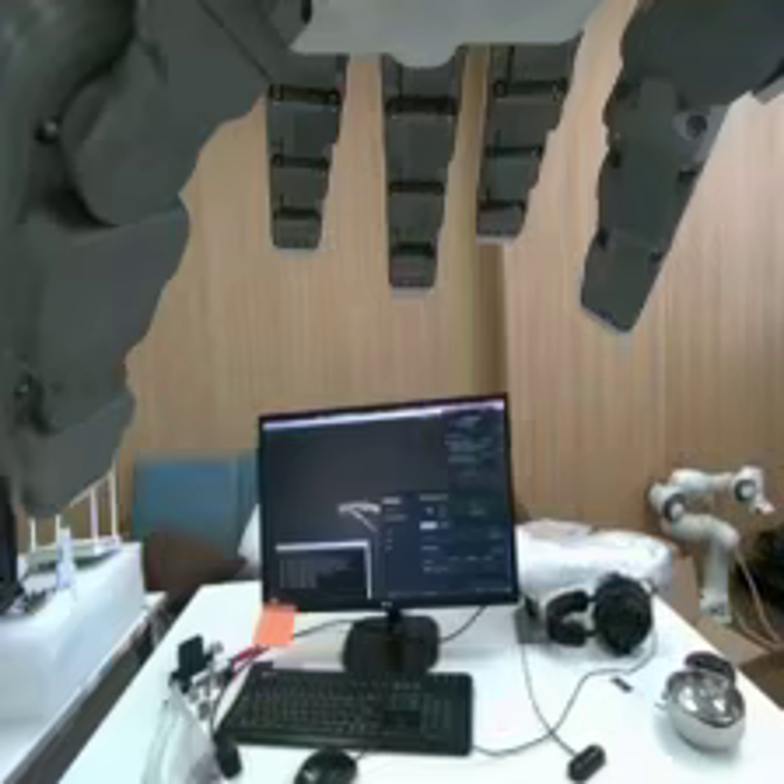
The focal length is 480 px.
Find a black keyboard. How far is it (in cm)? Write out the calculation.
Pixel: (432, 715)
Edge pixels: (237, 704), (471, 717)
Apparent size = sqrt((471 - 237)^2 + (717 - 704)^2) = 234 px
True size: about 42.5 cm
Depth = focal length * true size / apparent size = 480 * 42.5 / 234 = 87.2 cm
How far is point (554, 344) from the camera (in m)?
2.50
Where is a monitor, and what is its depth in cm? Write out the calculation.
Pixel: (397, 509)
Edge pixels: (262, 515), (510, 499)
Apparent size = sqrt((510 - 262)^2 + (515 - 499)^2) = 249 px
True size: about 52.6 cm
Depth = focal length * true size / apparent size = 480 * 52.6 / 249 = 101.4 cm
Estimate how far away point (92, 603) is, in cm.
104.3
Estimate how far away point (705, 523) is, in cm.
238.2
